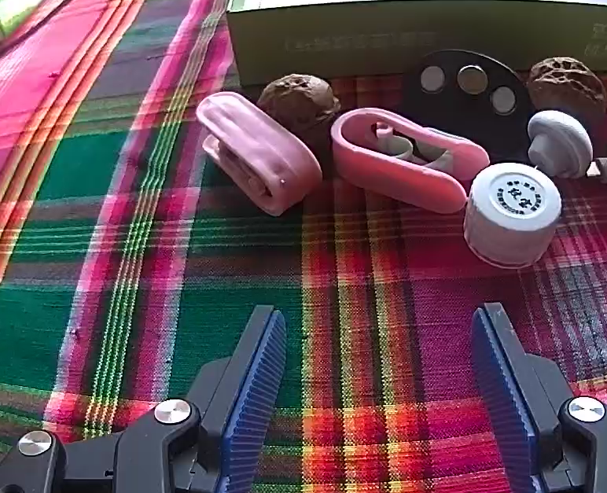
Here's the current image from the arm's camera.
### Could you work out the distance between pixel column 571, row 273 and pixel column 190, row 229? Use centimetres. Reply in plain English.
The distance of pixel column 571, row 273 from pixel column 190, row 229 is about 12.0 cm.

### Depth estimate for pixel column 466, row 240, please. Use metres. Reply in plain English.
The distance between the lens and pixel column 466, row 240 is 0.139 m.

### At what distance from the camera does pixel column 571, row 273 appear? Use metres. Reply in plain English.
The z-distance from the camera to pixel column 571, row 273 is 0.128 m.

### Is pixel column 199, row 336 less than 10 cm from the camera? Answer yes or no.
no

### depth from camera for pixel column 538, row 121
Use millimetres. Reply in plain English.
In this image, the depth of pixel column 538, row 121 is roughly 138 mm.

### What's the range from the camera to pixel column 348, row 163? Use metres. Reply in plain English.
The estimated depth of pixel column 348, row 163 from the camera is 0.148 m.

